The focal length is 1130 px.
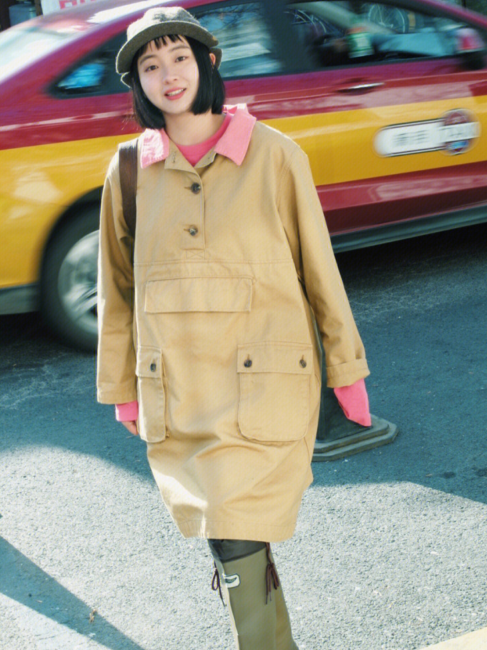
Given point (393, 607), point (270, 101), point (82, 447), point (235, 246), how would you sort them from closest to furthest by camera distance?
point (235, 246)
point (393, 607)
point (82, 447)
point (270, 101)

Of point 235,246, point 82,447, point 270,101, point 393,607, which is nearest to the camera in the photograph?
point 235,246

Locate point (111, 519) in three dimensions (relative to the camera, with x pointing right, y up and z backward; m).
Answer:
(-0.47, -0.69, -4.05)

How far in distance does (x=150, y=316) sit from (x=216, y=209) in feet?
0.95

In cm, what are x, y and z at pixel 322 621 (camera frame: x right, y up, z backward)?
(23, -86, -336)

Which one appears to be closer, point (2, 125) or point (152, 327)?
point (152, 327)

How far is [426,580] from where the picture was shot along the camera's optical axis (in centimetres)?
352

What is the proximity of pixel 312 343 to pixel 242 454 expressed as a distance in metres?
0.30

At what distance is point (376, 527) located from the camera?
12.7ft

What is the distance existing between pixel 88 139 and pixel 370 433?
200 cm

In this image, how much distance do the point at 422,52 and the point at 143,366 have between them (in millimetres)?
4088

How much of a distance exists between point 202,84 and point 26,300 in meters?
3.04

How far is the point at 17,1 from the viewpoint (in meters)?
13.6

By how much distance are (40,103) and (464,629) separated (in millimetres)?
3204

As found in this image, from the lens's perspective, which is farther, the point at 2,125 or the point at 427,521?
the point at 2,125

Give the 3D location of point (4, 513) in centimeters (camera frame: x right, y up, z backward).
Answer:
(-87, -69, -417)

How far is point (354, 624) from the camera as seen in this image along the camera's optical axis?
3.33 meters

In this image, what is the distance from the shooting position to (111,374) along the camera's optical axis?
276 cm

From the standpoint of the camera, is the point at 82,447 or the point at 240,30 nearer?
the point at 82,447

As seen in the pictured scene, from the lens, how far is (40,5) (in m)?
12.7

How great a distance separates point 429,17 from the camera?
20.5 ft

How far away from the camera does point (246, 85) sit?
18.8 feet

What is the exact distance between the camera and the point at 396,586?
3.50m
